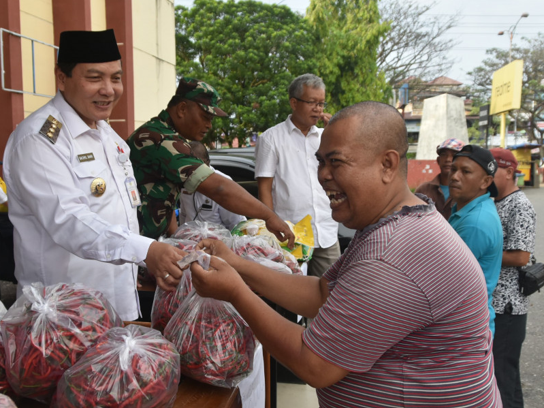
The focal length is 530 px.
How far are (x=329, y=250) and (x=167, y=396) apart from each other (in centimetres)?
318

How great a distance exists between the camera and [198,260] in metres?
1.63

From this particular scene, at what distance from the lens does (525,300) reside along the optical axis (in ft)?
11.8

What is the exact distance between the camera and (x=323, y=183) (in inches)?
58.1

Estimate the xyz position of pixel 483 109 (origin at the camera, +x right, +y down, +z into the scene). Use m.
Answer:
(8.83, -3.98, 23.17)

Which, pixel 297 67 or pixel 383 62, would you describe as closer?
pixel 297 67

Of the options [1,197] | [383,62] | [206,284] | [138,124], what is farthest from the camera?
[383,62]

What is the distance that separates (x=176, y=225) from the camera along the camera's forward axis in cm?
333

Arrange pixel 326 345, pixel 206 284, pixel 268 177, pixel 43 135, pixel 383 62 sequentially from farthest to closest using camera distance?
pixel 383 62 → pixel 268 177 → pixel 43 135 → pixel 206 284 → pixel 326 345

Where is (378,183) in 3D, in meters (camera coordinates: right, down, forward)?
(0.28, -0.05, 1.43)

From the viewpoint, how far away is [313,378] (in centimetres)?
133

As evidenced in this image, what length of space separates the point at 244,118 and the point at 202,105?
59.3 feet

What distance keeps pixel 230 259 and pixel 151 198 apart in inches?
47.4

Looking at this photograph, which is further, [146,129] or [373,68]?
[373,68]

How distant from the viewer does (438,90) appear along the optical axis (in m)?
45.4

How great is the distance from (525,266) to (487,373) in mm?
2402

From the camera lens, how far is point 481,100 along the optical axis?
4032cm

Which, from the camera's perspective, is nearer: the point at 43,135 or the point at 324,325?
the point at 324,325

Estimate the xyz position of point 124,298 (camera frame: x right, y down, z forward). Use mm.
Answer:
(-664, 427, 2357)

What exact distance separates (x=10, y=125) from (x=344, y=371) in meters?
7.08

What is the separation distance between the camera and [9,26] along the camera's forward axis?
23.2ft

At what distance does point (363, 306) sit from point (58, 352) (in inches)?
31.5

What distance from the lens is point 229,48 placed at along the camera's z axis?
2137 cm
